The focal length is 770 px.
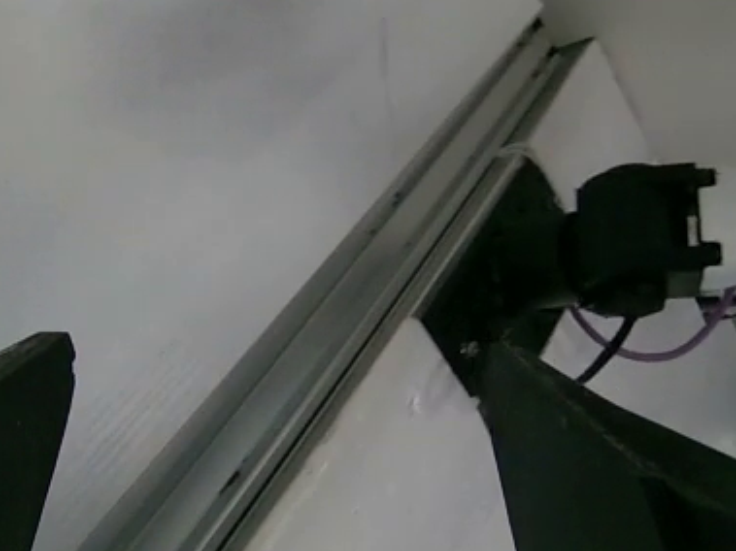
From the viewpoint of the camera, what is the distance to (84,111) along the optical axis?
351 mm

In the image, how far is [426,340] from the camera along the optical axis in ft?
1.602

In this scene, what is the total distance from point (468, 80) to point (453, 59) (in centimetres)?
2.2

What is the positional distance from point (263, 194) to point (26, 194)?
13.5 centimetres

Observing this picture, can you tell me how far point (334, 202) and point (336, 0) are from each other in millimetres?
137

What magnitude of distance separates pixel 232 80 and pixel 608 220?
0.772 ft

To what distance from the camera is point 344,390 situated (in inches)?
17.41

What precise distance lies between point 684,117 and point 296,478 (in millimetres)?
542

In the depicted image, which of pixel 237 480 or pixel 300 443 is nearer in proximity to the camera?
pixel 237 480

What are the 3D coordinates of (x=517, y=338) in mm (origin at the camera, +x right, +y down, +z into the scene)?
(107, 46, 562)

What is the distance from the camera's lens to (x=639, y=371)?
70.4 cm

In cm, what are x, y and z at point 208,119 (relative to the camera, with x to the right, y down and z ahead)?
(-8.6, -8.4, 40.3)

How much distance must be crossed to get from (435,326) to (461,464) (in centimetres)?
9.0

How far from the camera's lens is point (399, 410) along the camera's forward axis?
0.461 m

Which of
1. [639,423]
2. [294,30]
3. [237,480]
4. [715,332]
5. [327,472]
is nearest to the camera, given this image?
[639,423]

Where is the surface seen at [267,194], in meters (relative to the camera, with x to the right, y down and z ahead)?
(-0.057, -0.045, 0.425)

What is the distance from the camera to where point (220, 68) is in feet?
1.360

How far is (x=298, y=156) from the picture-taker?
0.445 m

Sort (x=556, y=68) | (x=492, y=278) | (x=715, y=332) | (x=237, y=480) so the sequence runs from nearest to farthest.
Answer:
1. (x=237, y=480)
2. (x=492, y=278)
3. (x=556, y=68)
4. (x=715, y=332)

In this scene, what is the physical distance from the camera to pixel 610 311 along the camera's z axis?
1.581ft

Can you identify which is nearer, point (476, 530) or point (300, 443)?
point (300, 443)

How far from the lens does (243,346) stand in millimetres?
397
